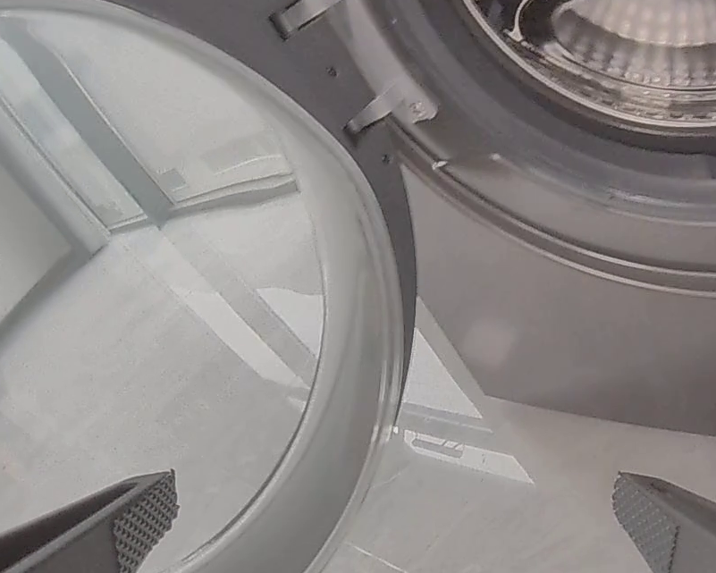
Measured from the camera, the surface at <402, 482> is 0.604 metres away.
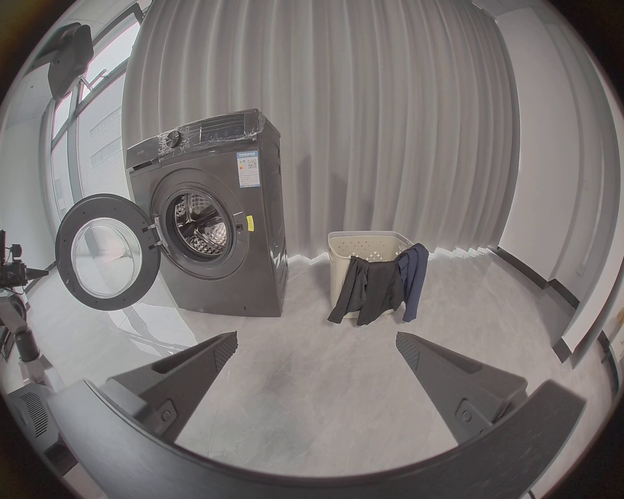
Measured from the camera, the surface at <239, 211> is 0.548 metres away.
